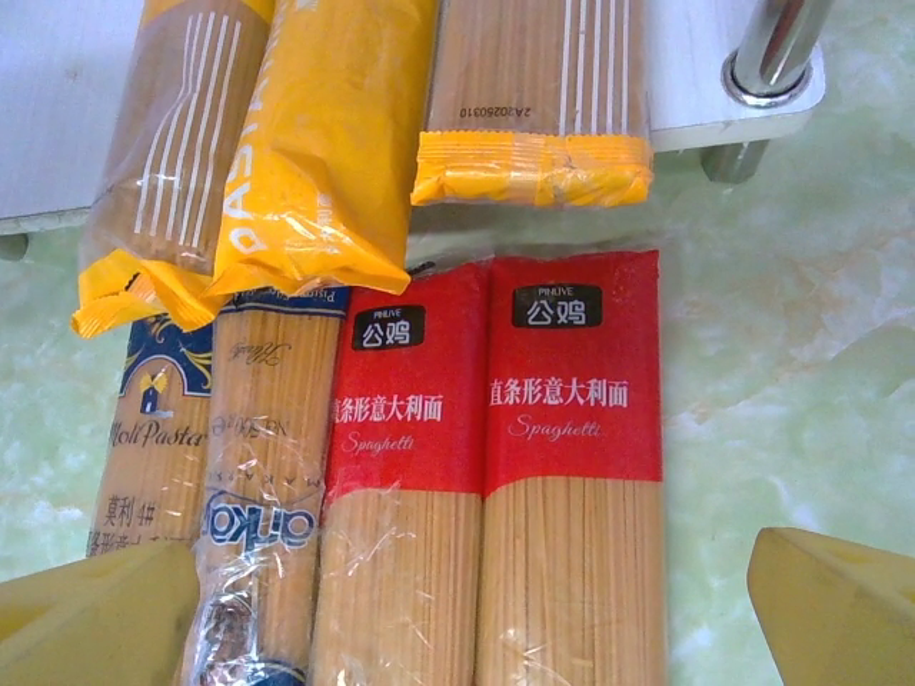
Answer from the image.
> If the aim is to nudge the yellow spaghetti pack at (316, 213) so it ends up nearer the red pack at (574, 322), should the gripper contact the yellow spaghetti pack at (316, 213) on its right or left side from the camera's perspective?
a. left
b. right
a. left
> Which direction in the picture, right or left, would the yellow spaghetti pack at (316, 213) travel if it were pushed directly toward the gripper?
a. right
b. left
a. right
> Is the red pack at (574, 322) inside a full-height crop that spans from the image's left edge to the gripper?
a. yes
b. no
b. no
